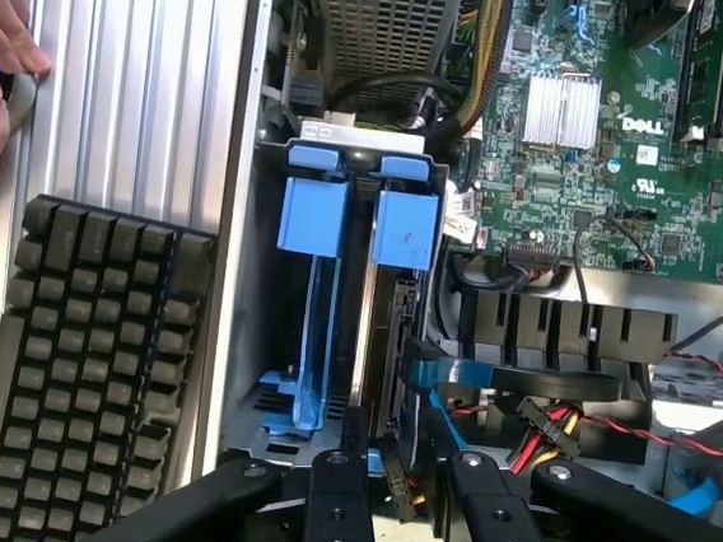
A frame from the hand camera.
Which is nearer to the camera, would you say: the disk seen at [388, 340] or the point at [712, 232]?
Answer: The disk seen at [388, 340] is the nearer one.
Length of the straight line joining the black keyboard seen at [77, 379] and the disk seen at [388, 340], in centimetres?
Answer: About 23 cm, straight-line.
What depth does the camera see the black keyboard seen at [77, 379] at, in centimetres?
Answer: Around 31 cm.
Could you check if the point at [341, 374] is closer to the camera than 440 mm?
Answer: yes
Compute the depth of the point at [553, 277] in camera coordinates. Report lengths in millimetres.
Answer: Estimated at 327 mm.
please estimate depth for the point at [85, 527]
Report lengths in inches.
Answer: It's 12 in away.
